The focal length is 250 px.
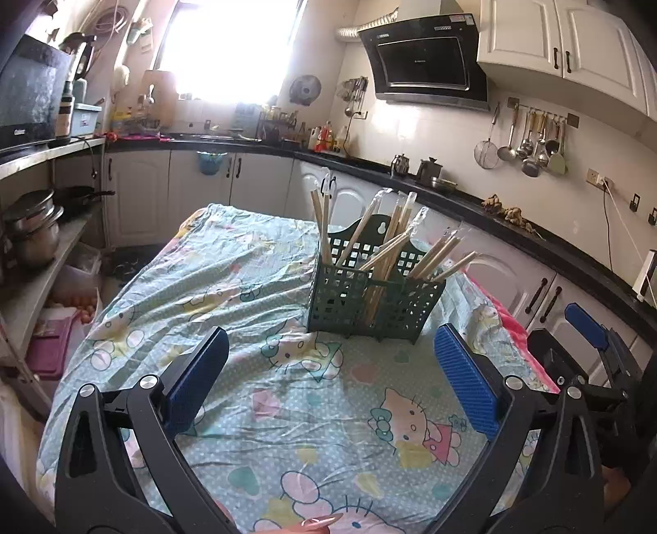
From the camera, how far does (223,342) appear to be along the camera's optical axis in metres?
0.100

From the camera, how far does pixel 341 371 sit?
0.282 m

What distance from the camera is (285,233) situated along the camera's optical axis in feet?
2.094

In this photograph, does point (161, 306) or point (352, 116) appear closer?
point (161, 306)

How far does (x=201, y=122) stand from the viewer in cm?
156.4

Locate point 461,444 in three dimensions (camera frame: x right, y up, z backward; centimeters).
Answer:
(14.9, -20.4, -19.9)

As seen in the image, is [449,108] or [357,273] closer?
[357,273]

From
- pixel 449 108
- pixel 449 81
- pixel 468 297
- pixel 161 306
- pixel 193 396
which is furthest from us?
pixel 449 108

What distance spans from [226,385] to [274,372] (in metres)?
0.058

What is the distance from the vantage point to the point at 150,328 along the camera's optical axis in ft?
0.850

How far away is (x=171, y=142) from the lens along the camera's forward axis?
1.101 meters

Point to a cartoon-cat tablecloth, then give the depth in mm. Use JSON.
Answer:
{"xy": [255, 263], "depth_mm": 469}

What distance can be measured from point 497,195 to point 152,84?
2347 mm

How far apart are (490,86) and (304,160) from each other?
1248 mm

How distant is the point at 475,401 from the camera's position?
0.229 ft

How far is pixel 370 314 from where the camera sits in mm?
337

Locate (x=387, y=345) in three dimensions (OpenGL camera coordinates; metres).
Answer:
(0.085, -0.120, -0.345)

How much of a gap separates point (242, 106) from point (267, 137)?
352mm
